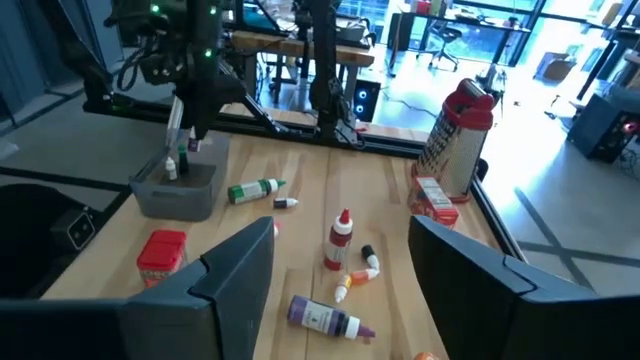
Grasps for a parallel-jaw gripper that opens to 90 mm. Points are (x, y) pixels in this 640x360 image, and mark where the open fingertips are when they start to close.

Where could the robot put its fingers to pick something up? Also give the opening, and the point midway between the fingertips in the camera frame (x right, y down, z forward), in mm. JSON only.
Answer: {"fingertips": [[338, 356], [348, 309]], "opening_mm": 71, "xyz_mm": [35, 210, 441]}

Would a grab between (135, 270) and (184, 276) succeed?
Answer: Yes

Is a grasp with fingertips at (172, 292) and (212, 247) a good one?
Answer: No

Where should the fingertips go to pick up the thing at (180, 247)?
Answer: [[132, 266], [194, 263]]

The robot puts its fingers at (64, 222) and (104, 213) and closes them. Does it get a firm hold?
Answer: Yes

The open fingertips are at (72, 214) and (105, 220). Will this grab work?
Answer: Yes

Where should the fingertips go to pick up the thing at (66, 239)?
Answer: [[34, 240], [104, 222]]

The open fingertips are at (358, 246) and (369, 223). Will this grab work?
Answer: No

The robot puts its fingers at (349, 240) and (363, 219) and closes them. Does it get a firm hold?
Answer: No

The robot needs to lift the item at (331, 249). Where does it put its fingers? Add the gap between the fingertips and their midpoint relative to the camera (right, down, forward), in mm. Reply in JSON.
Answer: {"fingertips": [[326, 218], [360, 232]], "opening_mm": 56, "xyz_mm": [39, 74, 496]}

